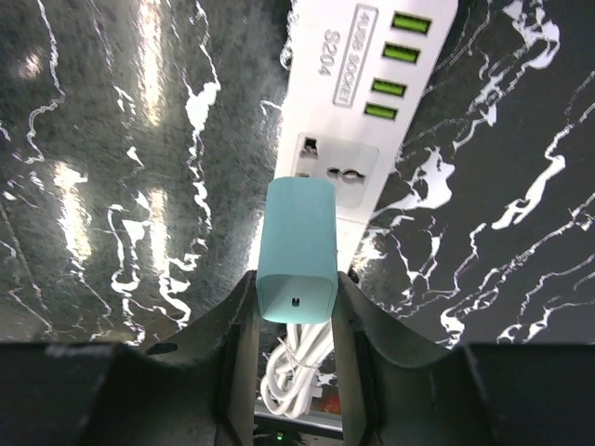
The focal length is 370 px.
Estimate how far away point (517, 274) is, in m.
0.24
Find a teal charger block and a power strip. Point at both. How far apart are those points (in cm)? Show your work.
Teal charger block: pixel (296, 276), depth ≈ 11.9 cm
Power strip: pixel (364, 59), depth ≈ 12.6 cm
Gap in the image plane ≈ 7.8 cm
Depth gap = 12.6 - 11.9 = 0.7 cm
Distance = √(gap in the image plane² + depth gap²) = √(7.8² + 0.7²) = 7.8 cm
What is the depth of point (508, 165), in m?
0.18
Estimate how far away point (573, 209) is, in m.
0.20
